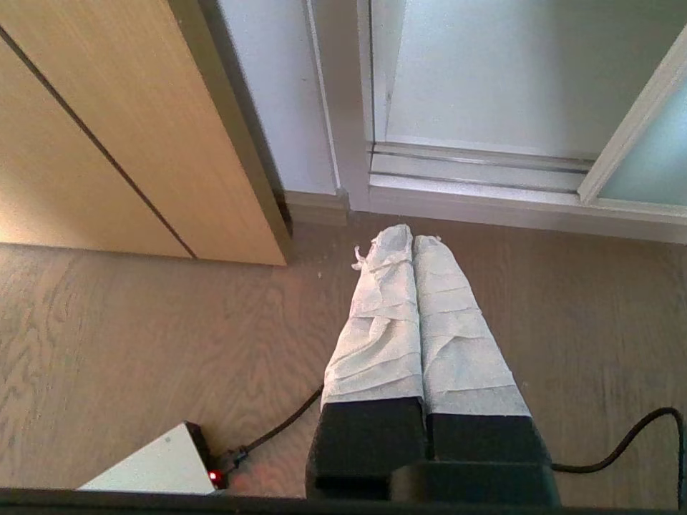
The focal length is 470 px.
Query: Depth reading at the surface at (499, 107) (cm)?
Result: 67.7 cm.
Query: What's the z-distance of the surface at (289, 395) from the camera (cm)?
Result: 67.1 cm.
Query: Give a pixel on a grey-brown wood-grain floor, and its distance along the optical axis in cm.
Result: (84, 343), 73.1 cm
